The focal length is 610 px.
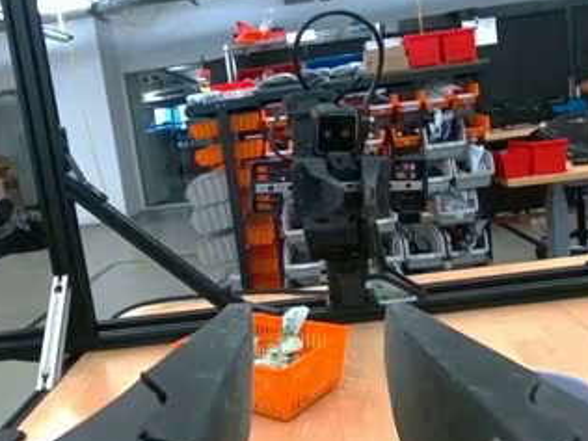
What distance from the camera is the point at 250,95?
100.26 inches

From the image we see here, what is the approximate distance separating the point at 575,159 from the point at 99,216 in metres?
2.157

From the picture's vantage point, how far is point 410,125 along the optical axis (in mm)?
2280

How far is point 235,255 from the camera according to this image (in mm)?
2675

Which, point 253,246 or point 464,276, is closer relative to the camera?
point 464,276

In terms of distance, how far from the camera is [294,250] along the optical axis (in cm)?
244.6

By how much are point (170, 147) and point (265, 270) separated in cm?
284.6

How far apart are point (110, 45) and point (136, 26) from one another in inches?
10.75

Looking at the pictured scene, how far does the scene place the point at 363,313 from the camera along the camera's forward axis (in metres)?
0.769

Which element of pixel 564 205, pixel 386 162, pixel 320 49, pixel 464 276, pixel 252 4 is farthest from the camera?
pixel 252 4

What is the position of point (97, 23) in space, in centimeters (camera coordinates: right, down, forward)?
(-166.5, -166.6, 500.9)

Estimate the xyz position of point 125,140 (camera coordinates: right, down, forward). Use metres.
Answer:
(-1.448, -0.683, 5.092)

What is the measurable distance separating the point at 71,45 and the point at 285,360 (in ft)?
16.532

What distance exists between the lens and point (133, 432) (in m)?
0.060

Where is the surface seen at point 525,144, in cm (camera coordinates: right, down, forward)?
(84.2, -27.8, 225.9)

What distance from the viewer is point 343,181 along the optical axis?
24.59 inches

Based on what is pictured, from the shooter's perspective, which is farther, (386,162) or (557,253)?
(557,253)

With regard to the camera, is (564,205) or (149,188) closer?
(564,205)

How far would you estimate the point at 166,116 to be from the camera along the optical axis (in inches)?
202.33

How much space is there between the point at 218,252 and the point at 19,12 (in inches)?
87.20

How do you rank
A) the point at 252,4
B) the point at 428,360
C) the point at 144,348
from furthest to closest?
1. the point at 252,4
2. the point at 144,348
3. the point at 428,360

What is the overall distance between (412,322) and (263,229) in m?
2.508

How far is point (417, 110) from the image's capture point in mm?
2254
